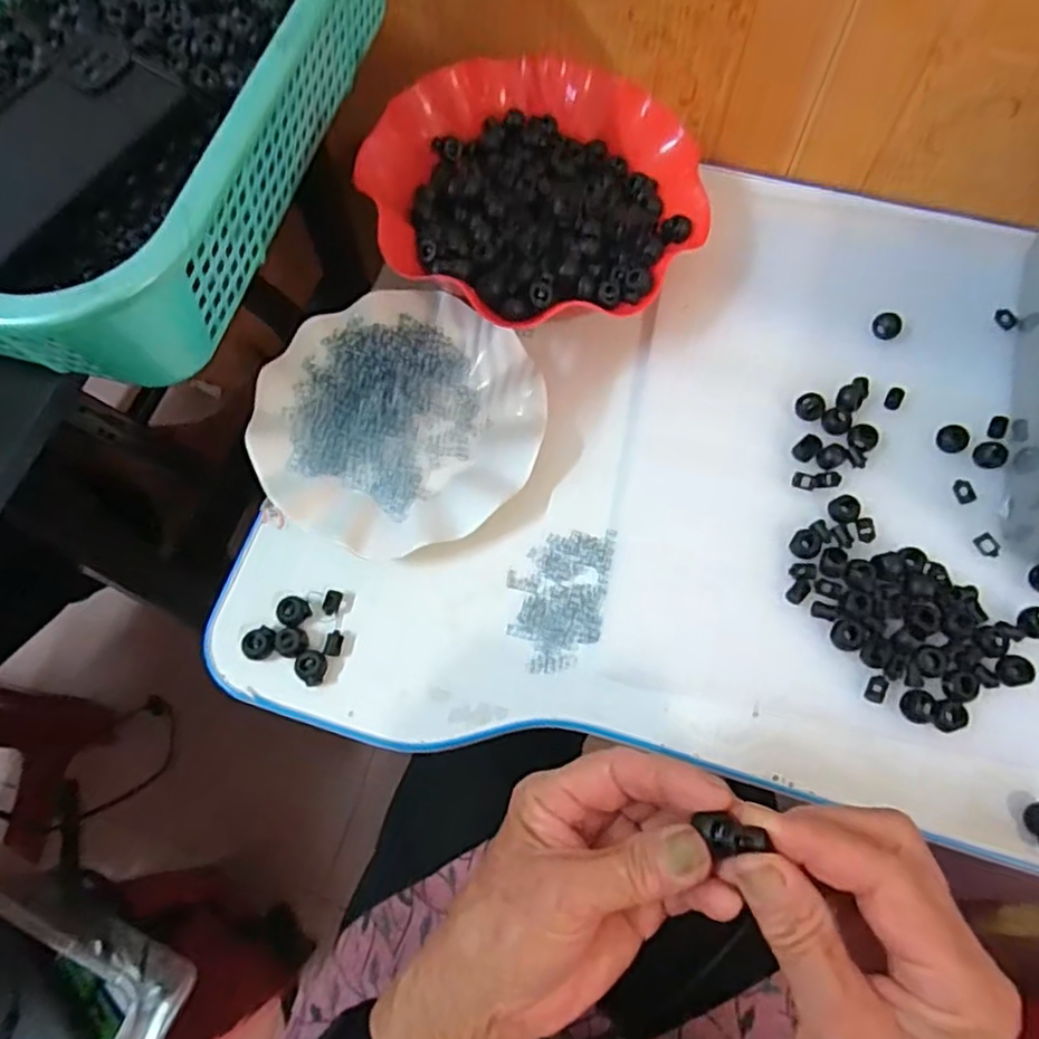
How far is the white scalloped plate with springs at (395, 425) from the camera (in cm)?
45.1
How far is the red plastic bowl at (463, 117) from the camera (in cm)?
47.9
